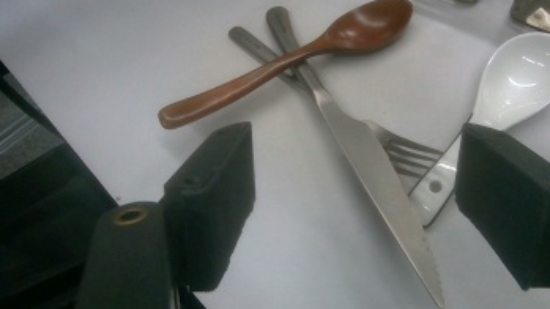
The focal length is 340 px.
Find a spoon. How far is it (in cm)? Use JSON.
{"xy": [372, 24], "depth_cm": 23.2}
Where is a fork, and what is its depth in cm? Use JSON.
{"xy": [413, 156], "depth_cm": 19.1}
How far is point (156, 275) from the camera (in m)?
0.05
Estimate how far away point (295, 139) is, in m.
0.21
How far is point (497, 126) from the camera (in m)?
0.19
